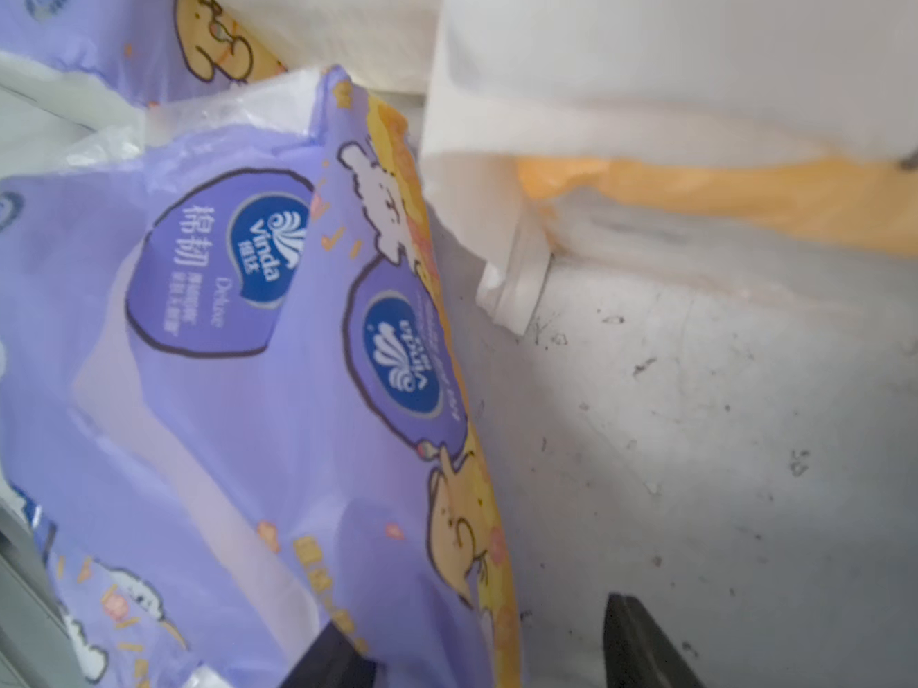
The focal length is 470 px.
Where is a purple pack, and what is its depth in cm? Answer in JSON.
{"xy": [246, 410], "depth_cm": 7.8}
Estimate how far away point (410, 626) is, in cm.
7.4
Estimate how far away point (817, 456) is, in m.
0.10
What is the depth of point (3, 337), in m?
0.09
